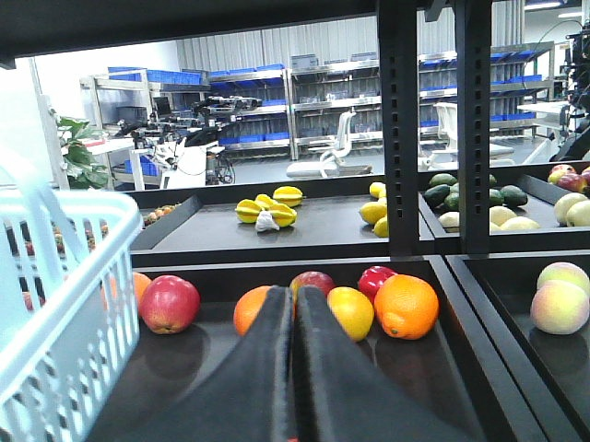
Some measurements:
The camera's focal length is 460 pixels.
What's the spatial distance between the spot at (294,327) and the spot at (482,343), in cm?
50.5cm.

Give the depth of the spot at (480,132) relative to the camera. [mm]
764mm.

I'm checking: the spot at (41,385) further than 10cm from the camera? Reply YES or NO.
YES.

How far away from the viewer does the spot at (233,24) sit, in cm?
97.9cm.

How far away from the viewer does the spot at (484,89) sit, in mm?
746mm.

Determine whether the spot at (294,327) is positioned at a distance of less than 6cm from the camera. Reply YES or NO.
NO.

